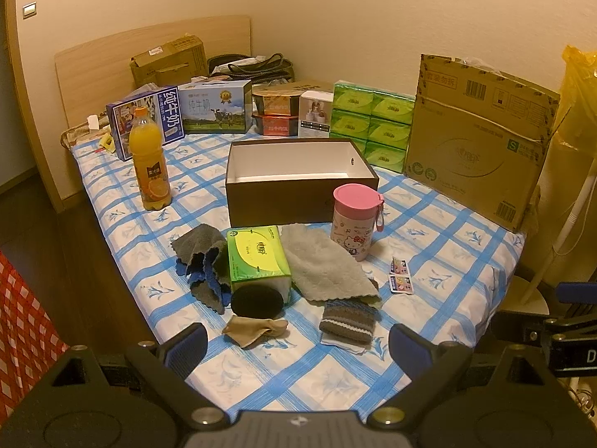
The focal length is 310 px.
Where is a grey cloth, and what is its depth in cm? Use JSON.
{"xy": [323, 270], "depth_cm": 55.9}
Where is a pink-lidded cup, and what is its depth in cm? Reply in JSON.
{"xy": [358, 203], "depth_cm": 56.2}
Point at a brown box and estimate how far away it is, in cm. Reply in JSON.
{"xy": [264, 194], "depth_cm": 65.8}
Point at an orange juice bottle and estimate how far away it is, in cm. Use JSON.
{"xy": [146, 149], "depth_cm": 66.2}
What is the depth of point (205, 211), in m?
0.756
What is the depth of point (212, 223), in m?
0.716
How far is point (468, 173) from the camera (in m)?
0.756
